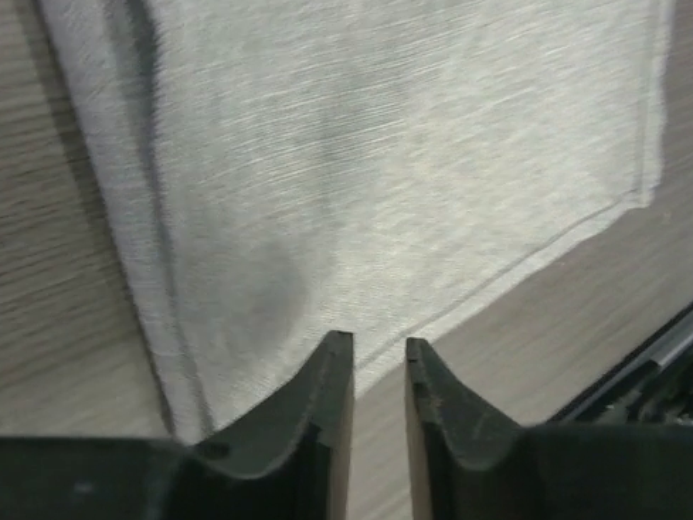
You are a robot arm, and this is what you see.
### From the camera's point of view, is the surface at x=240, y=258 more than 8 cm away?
yes

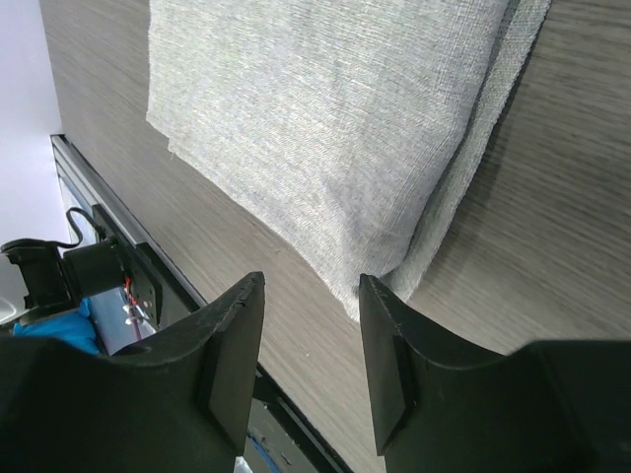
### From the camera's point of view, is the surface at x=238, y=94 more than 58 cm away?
no

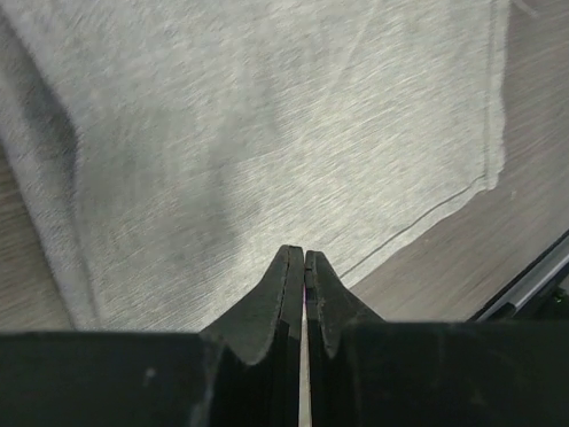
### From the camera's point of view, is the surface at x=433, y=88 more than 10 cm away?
yes

